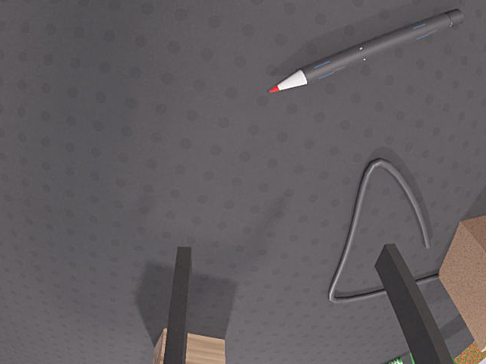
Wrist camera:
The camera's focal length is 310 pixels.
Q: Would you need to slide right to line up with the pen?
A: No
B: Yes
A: B
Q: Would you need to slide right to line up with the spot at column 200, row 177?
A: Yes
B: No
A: B
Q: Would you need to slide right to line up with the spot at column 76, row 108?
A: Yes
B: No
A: B
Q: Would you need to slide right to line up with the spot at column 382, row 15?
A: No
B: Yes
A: B
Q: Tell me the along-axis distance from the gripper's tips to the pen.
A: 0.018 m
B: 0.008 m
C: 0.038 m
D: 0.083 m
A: D
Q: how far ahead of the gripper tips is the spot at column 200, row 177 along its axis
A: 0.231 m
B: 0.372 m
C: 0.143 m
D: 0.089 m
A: D
